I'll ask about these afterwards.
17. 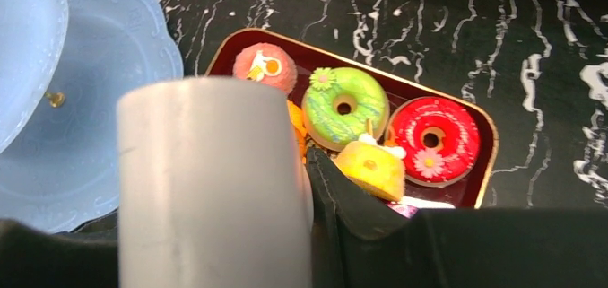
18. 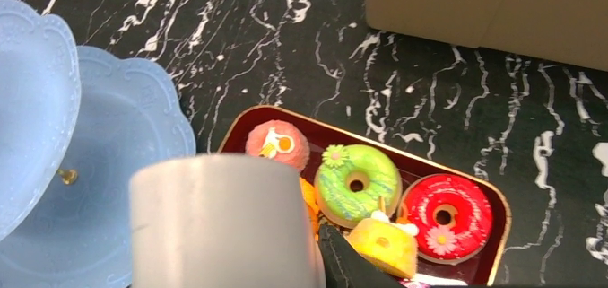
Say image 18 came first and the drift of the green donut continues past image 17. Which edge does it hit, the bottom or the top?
The top

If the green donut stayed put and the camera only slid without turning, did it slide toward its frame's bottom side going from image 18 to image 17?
Yes

